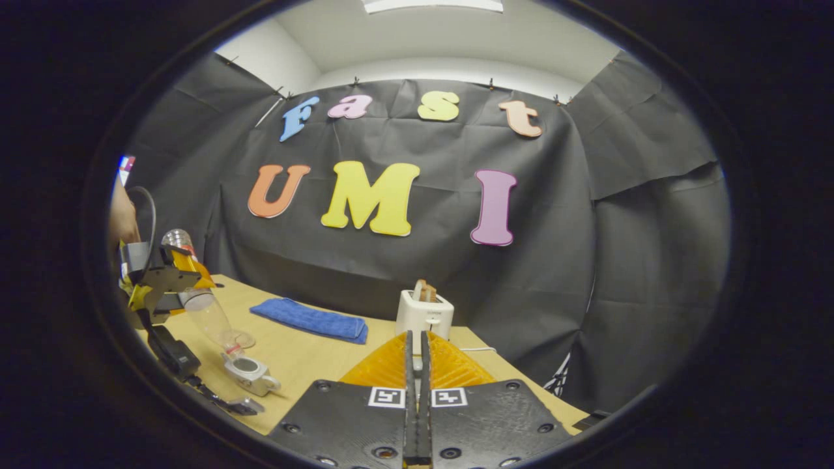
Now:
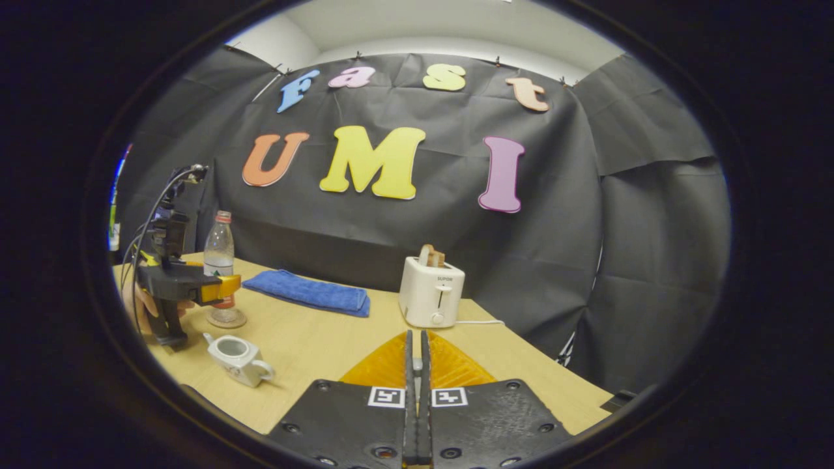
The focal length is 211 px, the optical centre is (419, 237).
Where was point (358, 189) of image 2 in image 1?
[357, 225]
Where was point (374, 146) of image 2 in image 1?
[371, 182]
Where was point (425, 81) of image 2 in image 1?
[419, 111]
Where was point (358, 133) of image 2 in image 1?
[356, 169]
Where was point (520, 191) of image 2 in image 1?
[512, 224]
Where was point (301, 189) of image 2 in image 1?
[304, 223]
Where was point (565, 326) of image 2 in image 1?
[560, 349]
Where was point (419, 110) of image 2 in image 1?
[414, 143]
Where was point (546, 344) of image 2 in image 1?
[539, 368]
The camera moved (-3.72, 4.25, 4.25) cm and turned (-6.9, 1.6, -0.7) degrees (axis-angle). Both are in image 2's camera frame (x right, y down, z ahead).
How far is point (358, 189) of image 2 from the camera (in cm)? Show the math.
Same point in image 1: (357, 225)
Lens distortion: too large to triangulate
Estimated depth ≈ 68.3 cm
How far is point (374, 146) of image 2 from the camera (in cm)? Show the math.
Same point in image 1: (371, 182)
Lens distortion: too large to triangulate
Estimated depth ≈ 68.8 cm
